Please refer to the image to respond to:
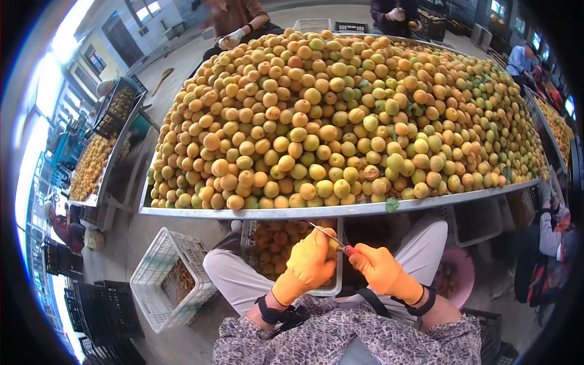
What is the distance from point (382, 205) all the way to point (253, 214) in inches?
12.92

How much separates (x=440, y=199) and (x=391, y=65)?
1.440 feet

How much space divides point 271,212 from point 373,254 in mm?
273

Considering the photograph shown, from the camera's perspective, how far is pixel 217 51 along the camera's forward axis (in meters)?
0.931

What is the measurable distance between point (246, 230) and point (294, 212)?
0.913 feet

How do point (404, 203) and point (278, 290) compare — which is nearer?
point (278, 290)

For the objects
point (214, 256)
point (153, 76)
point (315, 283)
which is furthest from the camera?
point (153, 76)

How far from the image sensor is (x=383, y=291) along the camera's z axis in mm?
245

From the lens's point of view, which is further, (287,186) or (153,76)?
(153,76)

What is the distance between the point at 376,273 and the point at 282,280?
0.539ft

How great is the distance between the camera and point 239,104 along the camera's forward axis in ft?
1.773

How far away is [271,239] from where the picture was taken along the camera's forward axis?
67.9 cm

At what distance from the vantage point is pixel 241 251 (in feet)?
1.984

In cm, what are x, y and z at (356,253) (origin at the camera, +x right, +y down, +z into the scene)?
(9.7, 12.1, 28.9)

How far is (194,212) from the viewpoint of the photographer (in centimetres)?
49.3

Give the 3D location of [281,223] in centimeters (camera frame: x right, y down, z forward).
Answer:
(-6.9, 16.2, 71.7)

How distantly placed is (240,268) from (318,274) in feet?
0.895

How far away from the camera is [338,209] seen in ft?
1.441

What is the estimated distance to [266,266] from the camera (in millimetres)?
606

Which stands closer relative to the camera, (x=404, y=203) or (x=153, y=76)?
(x=404, y=203)

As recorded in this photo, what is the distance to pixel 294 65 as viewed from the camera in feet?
1.606

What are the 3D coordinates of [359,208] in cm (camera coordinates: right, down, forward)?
(14.7, 6.5, 43.5)

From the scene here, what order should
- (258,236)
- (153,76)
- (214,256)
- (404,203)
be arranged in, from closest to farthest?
1. (404,203)
2. (214,256)
3. (258,236)
4. (153,76)
